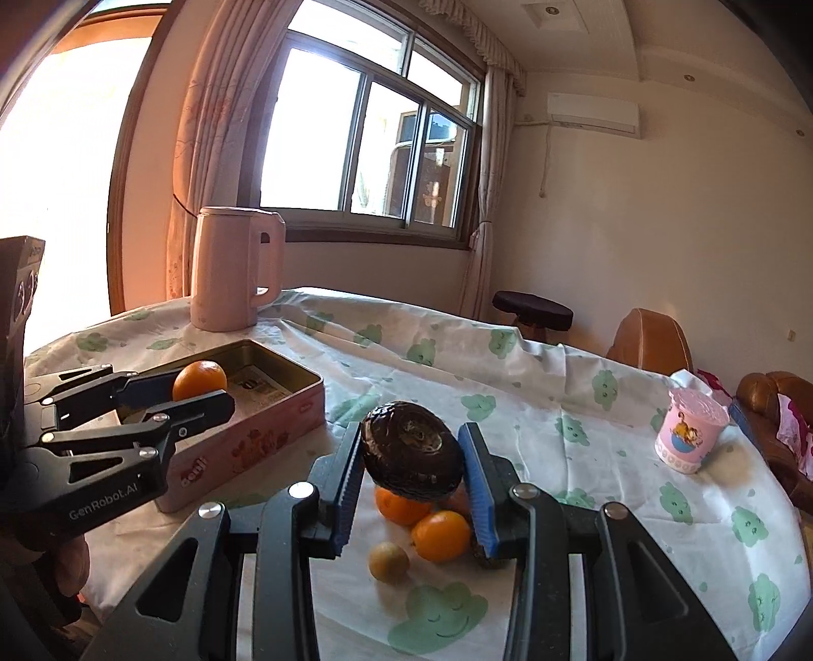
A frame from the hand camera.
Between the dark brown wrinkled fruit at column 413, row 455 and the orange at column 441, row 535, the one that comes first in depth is the dark brown wrinkled fruit.
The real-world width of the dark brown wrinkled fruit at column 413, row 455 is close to 3 centimeters.
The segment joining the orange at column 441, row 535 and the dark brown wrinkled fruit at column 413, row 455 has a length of 11 centimeters.
